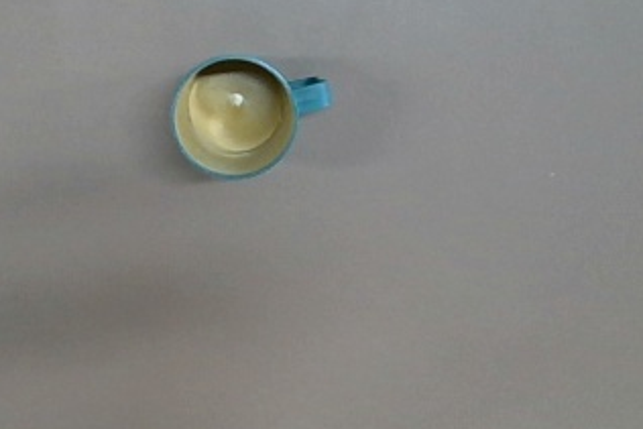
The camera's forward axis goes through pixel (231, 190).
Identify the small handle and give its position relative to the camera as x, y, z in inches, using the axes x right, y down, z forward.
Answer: (2.4, -2.7, 22.6)
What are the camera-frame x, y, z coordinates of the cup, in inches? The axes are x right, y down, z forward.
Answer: (0.2, -2.4, 23.4)
